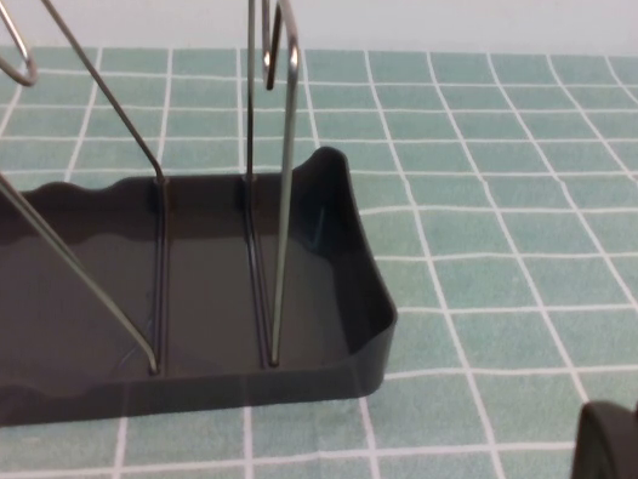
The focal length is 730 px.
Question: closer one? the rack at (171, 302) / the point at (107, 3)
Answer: the rack at (171, 302)

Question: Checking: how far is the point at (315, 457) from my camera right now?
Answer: approx. 307 mm

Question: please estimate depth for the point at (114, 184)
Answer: approx. 409 mm

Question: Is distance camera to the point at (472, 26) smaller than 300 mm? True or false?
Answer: false

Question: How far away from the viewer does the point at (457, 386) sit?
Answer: approx. 345 mm

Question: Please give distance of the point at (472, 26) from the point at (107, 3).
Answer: approx. 286 mm

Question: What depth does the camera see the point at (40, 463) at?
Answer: approx. 294 mm

